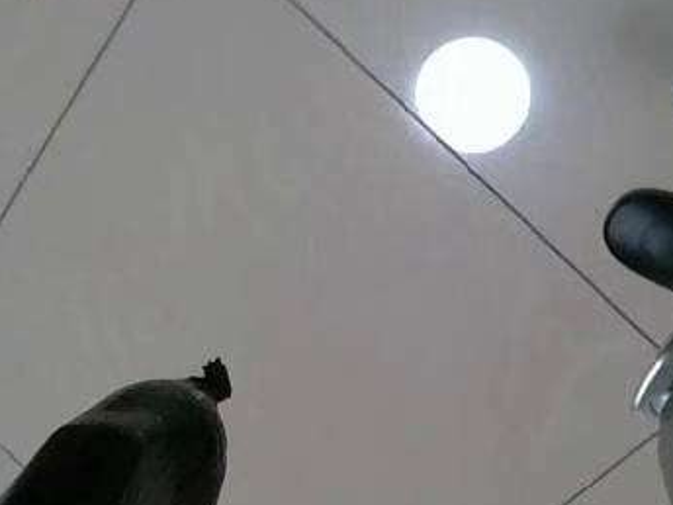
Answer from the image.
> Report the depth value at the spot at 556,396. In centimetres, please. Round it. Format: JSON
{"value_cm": 68}
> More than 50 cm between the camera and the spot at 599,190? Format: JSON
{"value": true}
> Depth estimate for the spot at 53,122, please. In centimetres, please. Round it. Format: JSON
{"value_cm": 76}
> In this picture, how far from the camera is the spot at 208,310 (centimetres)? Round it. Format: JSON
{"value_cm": 77}
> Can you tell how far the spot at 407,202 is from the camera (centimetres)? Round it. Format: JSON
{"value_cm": 68}
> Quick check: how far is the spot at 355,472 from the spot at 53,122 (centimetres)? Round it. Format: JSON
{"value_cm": 43}
